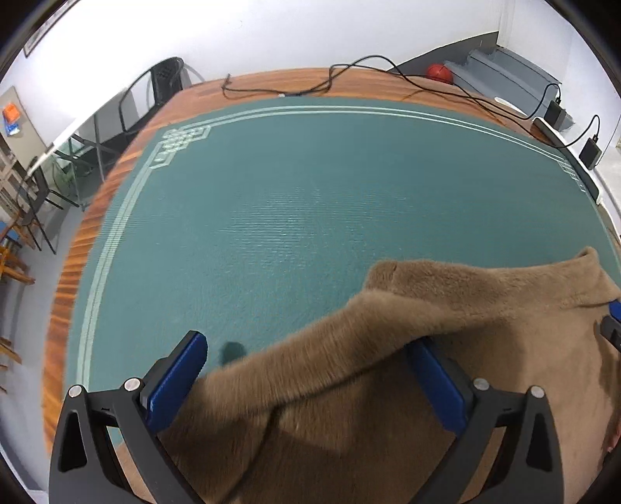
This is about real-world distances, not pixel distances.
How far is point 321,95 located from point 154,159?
22.5cm

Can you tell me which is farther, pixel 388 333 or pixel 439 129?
pixel 439 129

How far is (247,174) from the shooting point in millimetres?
182

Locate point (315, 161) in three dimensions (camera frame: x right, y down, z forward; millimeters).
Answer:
(8, -84, 184)

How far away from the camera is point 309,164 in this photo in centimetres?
18.3

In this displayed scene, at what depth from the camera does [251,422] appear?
0.098 meters

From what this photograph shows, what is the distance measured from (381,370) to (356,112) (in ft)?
0.836

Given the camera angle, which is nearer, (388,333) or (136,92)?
(388,333)

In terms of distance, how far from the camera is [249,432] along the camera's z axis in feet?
0.315

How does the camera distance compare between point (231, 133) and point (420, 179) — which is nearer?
point (420, 179)

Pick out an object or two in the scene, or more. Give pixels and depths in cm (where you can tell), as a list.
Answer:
- wooden table (74, 279)
- green mat (291, 233): 15.2 cm
- brown plush towel (446, 349)

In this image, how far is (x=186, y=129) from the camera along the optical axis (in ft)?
0.779

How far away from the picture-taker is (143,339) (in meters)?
0.122

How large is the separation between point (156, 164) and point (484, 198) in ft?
1.075

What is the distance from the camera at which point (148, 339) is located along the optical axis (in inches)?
4.82

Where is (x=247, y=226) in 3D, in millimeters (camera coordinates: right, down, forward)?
(-40, -25, 157)

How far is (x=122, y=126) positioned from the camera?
1115 millimetres

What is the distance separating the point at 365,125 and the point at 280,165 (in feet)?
0.351
